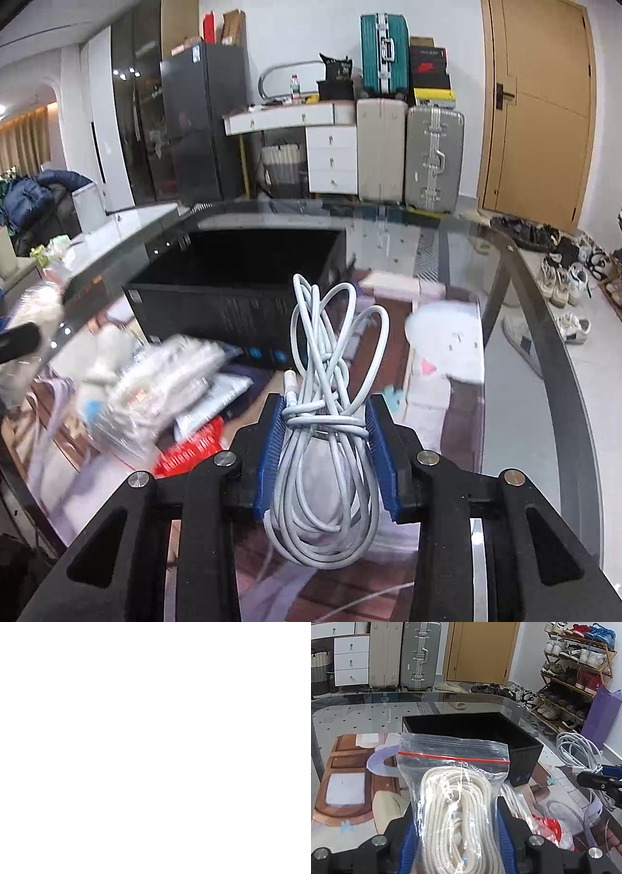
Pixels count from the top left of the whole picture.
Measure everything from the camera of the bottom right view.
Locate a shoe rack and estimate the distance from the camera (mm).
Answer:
[575, 669], 1532 mm

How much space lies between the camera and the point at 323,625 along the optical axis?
1207 millimetres

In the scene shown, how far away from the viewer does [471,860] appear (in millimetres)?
94

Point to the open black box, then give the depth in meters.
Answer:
[474, 726], 0.328 meters

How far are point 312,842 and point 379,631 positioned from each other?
1.838 m

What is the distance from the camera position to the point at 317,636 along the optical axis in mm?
1242

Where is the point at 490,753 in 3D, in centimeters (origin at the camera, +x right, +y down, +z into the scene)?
(1.8, 0.4, 15.3)

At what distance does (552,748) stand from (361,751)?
40.6 cm

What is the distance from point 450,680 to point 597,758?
96.63 inches

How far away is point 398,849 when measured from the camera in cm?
7.1

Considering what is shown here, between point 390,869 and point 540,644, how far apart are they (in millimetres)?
2597

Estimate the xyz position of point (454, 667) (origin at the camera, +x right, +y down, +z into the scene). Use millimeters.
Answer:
(-143, -1020, 2400)

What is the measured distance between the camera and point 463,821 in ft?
0.349

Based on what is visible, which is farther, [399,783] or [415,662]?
[415,662]

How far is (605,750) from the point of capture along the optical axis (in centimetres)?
146.0

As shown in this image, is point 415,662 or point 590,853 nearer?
point 590,853

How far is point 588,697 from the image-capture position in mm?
1466

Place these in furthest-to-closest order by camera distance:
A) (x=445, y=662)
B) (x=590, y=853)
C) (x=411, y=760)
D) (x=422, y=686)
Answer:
(x=445, y=662) > (x=422, y=686) > (x=411, y=760) > (x=590, y=853)

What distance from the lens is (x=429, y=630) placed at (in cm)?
159.7

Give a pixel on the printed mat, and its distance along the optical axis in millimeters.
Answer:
(351,794), 233 millimeters
